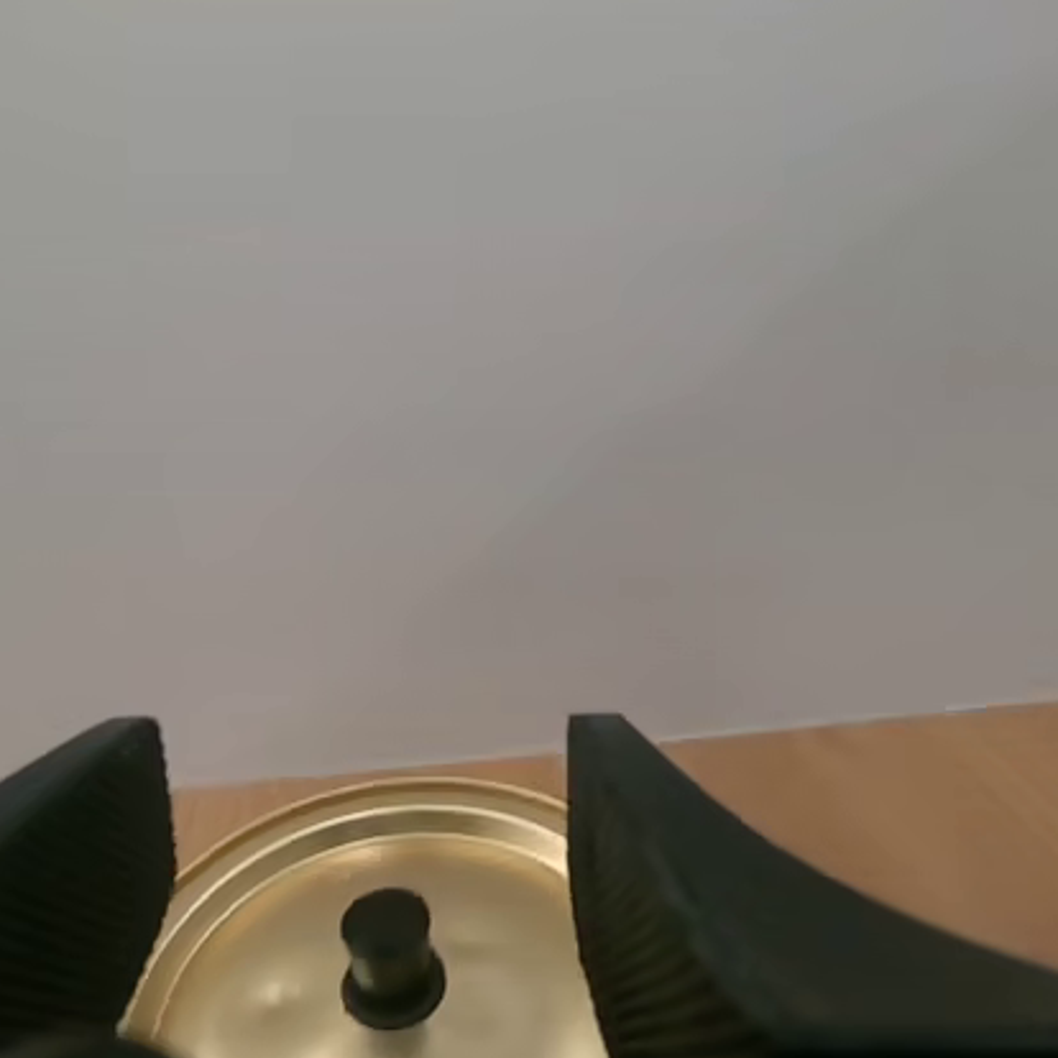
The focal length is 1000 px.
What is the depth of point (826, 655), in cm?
46.6
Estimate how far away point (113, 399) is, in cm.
39.7
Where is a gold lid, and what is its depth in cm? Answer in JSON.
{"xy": [246, 969], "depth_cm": 26.8}
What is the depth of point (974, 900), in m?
0.369
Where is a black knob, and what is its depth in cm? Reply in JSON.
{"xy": [394, 969], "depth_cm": 23.9}
